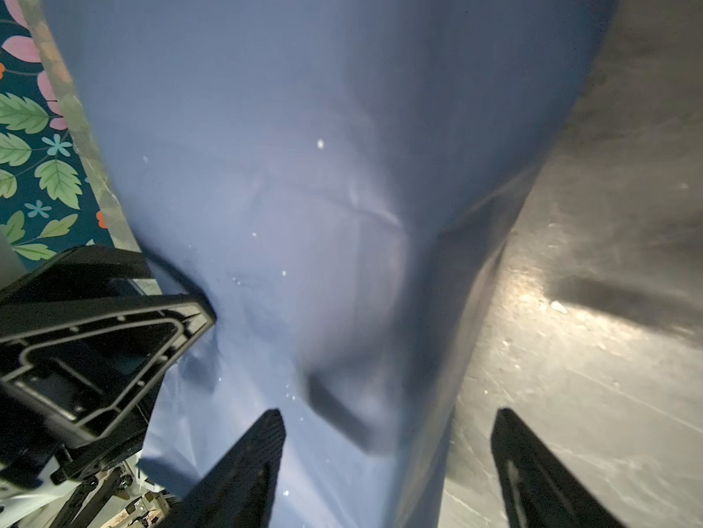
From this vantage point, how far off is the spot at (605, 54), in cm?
7.6 cm
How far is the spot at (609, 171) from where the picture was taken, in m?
0.085 m
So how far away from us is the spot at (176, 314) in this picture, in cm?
14.2 cm
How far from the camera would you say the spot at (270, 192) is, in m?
0.067 m
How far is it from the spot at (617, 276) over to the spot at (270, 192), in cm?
11.5 cm
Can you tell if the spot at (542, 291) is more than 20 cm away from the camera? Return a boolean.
False
